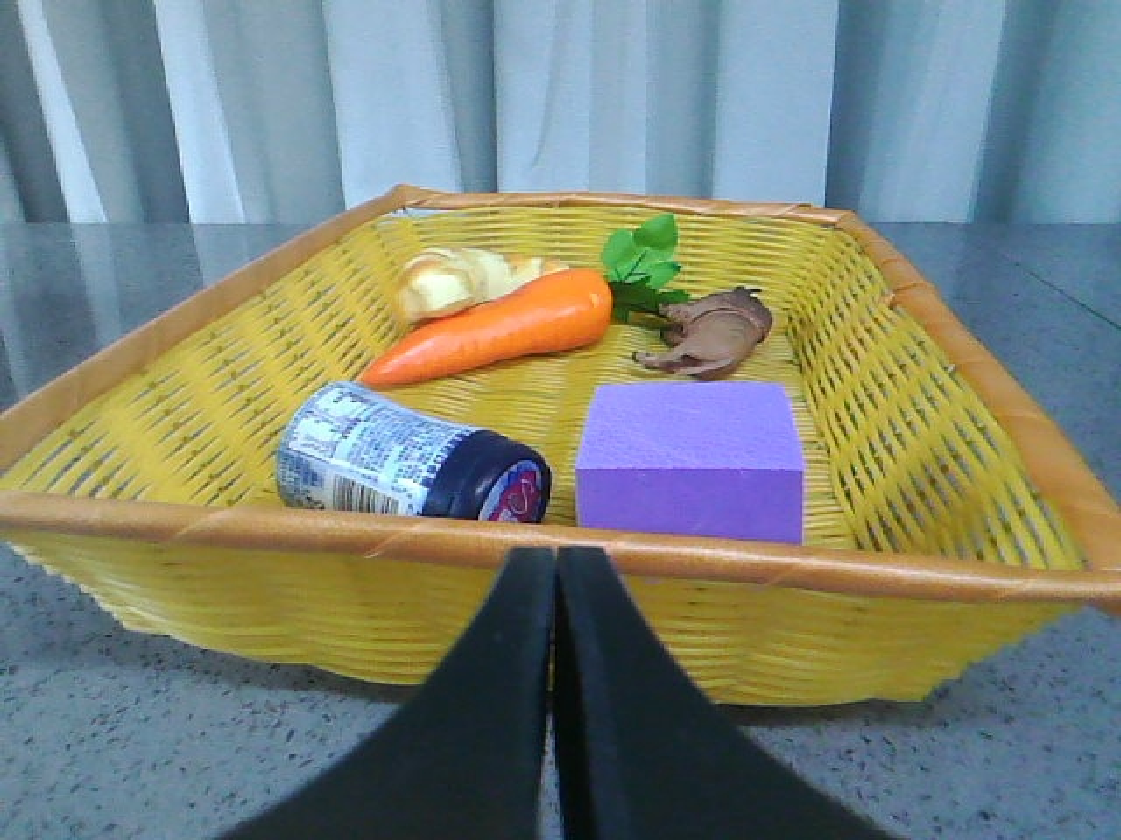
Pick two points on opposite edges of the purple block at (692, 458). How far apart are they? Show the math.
True size ≈ 6.0 cm
Edges: (579, 453), (805, 464)
Size in pixels = √((805 - 579)² + (464 - 453)²) = 226 px
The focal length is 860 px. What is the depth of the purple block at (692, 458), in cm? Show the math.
Depth = focal length · true size / size in pixels = 860 · 6.0 / 226 = 22.8 cm
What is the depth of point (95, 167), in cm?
72.4
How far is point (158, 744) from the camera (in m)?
0.237
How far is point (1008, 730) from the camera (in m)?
0.241
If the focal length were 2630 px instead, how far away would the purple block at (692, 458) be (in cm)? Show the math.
Depth = focal length · true size / size in pixels = 2630 · 6.0 / 226 = 69.8 cm
